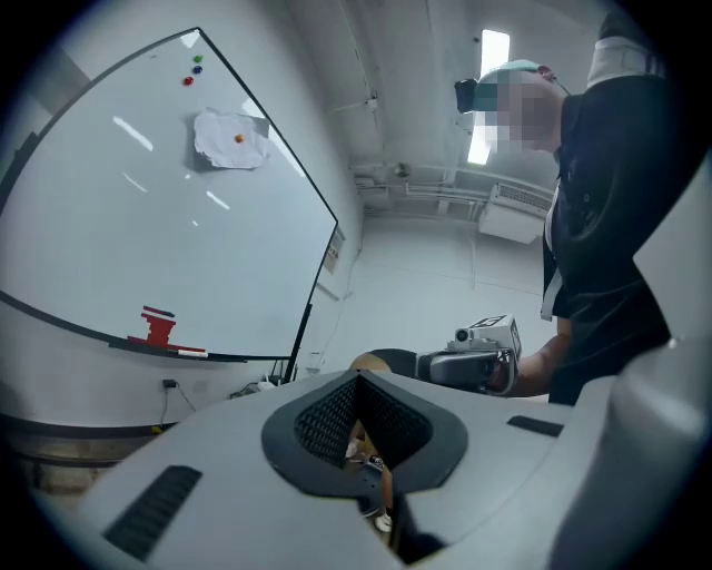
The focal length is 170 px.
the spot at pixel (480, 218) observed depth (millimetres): 2159
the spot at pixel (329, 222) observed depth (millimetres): 1022
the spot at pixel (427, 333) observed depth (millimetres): 2072
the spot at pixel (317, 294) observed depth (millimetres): 1924
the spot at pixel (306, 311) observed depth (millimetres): 943
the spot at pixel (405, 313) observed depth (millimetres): 2226
